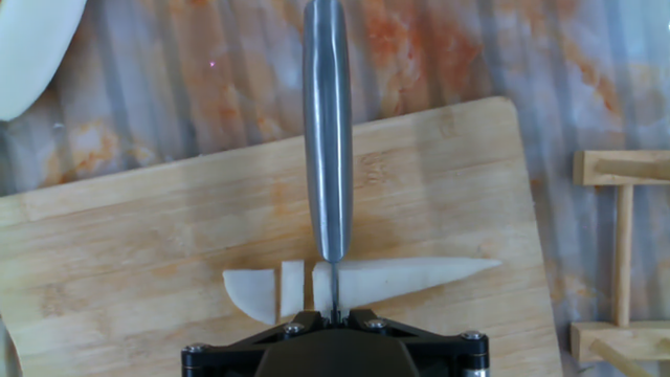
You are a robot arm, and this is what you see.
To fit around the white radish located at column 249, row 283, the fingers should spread 3 cm.
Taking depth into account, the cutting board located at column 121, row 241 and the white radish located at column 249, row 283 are 8 cm apart.
